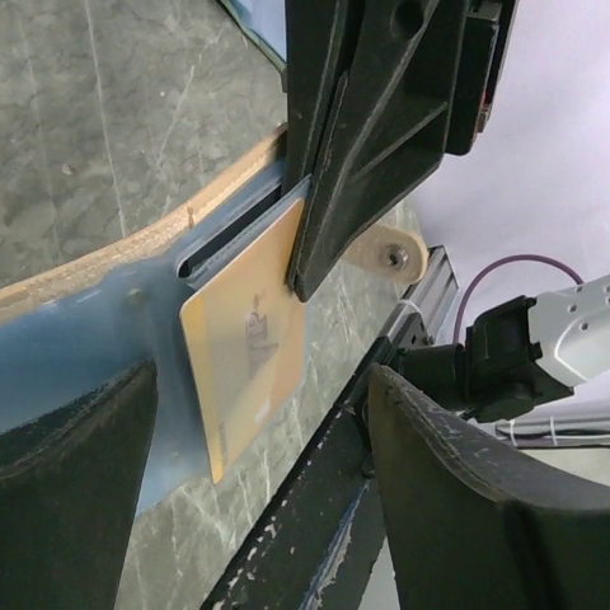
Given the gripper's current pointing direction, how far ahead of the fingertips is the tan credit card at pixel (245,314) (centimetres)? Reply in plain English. Projected onto the approach axis, the distance from the fingertips to the tan credit card at pixel (245,314) comes to 1.4 cm.
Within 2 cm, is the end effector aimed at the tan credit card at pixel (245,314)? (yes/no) yes
